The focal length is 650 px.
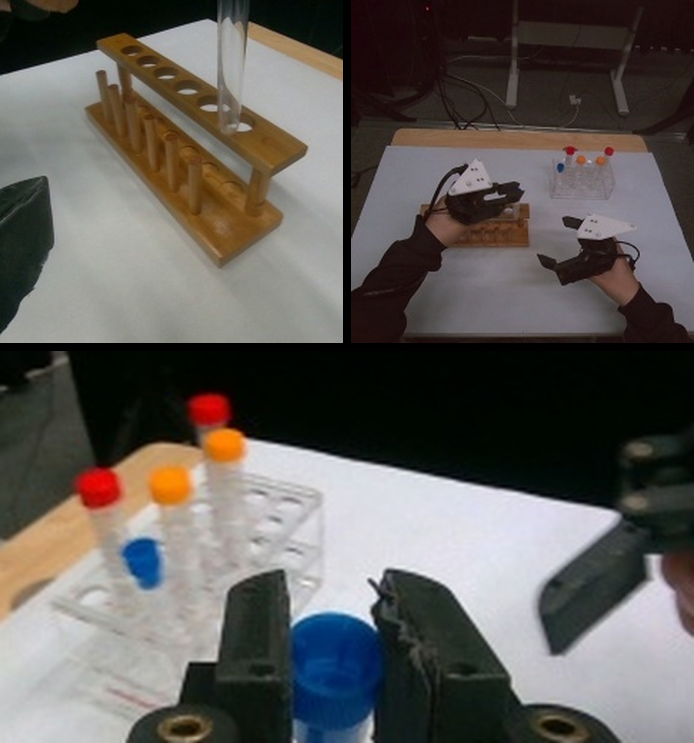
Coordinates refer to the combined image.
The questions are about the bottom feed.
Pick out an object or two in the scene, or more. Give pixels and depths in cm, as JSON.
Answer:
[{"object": "blue cap", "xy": [336, 660], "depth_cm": 9.0}]

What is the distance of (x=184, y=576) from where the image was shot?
1.111 ft

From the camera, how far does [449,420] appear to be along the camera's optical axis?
3.119 ft

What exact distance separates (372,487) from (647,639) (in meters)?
0.24

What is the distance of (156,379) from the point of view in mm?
1456

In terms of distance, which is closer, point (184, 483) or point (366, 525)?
point (184, 483)

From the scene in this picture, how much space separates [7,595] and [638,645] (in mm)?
432

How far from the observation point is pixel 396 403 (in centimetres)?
99.3

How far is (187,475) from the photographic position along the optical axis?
0.32 meters

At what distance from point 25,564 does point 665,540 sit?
455 millimetres

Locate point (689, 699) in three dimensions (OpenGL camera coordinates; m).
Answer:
(0.183, -0.083, -0.366)

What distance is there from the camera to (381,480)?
1.838 feet

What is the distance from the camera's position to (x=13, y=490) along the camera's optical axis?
179.4cm

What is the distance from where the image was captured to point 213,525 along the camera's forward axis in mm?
378

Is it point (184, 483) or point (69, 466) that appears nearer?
point (184, 483)

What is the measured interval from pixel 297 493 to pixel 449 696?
339 mm

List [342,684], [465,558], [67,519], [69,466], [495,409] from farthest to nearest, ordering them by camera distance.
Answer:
1. [69,466]
2. [495,409]
3. [67,519]
4. [465,558]
5. [342,684]

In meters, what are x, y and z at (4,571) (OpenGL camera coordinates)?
(-0.271, -0.018, -0.486)
